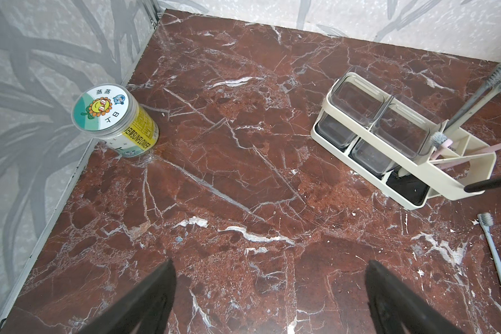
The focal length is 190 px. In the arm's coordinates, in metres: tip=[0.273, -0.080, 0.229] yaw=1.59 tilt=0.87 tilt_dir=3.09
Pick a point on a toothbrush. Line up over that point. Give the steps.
Toothbrush: at (484, 218)
Where the gripper would land: (258, 256)
Offset right in the image ~ 0.390 m
Offset up in the image ~ 0.054 m
Image right, in the arm's axes = (cos(yaw), sin(yaw)) = (cos(1.59), sin(1.59)) = (-0.019, 1.000)
Image up, in the arm's axes = (-sin(yaw), cos(yaw)) = (-1.000, -0.019)
Move = offset right * image right + offset up * image up = 0.390 * (-0.019, 1.000) + 0.054 * (-1.000, -0.019) = (-0.061, 0.389) m
Goal = tip + move = (0.273, -0.080) + (-0.061, 0.389) = (0.212, 0.309) m
Length of the move = sqrt((-0.061)**2 + 0.389**2) = 0.394 m
Already lined up (within 0.02 m)? 0.394 >= 0.02, so no
